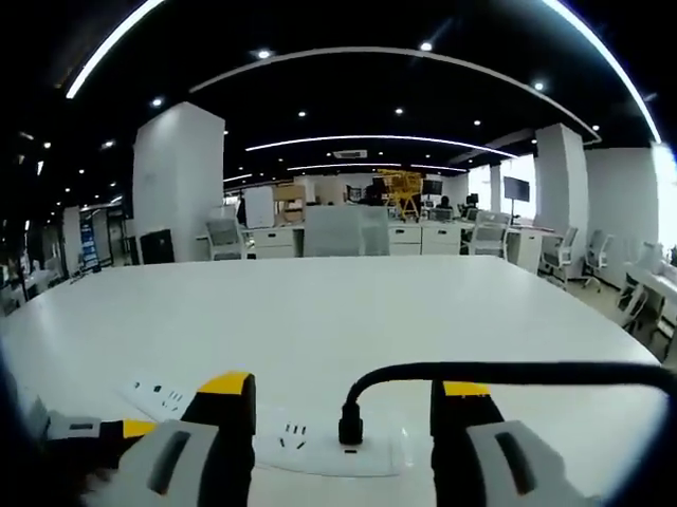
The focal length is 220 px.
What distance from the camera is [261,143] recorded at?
14.519ft

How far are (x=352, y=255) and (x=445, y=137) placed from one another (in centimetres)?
482.2

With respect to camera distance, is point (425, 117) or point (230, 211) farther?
point (425, 117)

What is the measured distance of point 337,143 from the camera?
460.6 centimetres

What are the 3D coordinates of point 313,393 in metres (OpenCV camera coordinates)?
(-0.025, 0.112, 0.177)

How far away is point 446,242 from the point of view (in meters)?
1.906

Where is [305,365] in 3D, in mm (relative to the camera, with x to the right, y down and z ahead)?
(-38, 102, 216)

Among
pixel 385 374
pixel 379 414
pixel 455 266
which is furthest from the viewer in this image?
pixel 455 266

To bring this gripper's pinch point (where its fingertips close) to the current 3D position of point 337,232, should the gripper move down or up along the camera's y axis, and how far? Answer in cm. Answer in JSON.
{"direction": "up", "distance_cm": 24.1}

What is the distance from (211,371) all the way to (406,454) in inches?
8.12

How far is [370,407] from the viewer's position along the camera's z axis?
0.158 meters

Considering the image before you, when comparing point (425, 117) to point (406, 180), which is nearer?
point (406, 180)

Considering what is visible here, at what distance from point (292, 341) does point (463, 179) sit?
6273 millimetres

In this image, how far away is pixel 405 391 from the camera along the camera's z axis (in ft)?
0.565

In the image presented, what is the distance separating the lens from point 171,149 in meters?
1.741

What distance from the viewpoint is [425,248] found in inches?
76.28

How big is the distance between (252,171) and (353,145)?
256.8 cm

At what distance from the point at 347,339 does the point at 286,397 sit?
4.37 inches

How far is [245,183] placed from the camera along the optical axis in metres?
5.169

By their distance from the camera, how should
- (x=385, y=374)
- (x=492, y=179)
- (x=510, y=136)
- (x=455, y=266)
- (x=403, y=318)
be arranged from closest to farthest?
(x=385, y=374) < (x=403, y=318) < (x=455, y=266) < (x=510, y=136) < (x=492, y=179)

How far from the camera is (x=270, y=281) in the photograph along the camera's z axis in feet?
1.604

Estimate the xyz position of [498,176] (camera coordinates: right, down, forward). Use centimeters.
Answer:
(417.4, -244.4, 449.1)

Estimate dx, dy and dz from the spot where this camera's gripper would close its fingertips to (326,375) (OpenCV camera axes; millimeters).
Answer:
(-26, 49, 73)

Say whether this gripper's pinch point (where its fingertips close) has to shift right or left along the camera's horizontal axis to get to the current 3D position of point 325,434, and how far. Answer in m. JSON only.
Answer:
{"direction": "left", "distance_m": 0.023}

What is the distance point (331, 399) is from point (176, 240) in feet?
8.807

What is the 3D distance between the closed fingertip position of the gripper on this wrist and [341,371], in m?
0.092

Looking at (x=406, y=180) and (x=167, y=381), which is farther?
(x=406, y=180)
